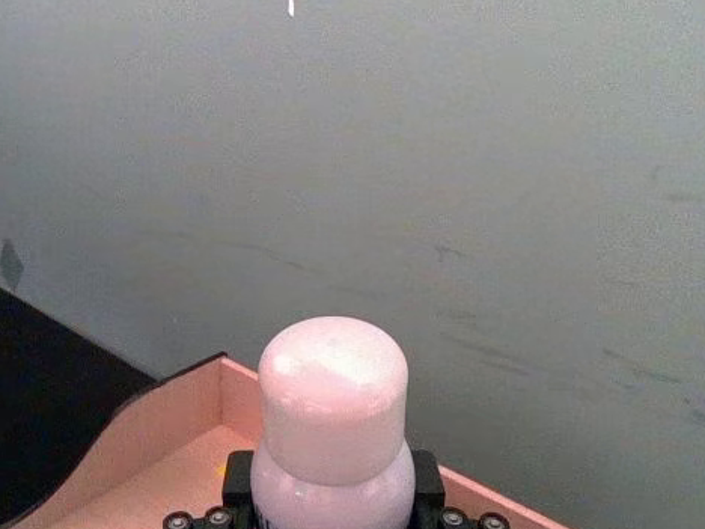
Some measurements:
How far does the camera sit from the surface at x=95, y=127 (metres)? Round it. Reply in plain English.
Seen from the camera, the surface at x=95, y=127 lies at a depth of 0.57 metres.
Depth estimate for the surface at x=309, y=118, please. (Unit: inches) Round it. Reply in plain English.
The z-distance from the camera to the surface at x=309, y=118 is 16 inches.
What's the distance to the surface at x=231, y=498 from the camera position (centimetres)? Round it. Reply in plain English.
The camera is separated from the surface at x=231, y=498 by 14 centimetres.
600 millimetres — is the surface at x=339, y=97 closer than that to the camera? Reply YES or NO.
YES
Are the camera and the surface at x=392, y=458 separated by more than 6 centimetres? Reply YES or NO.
YES
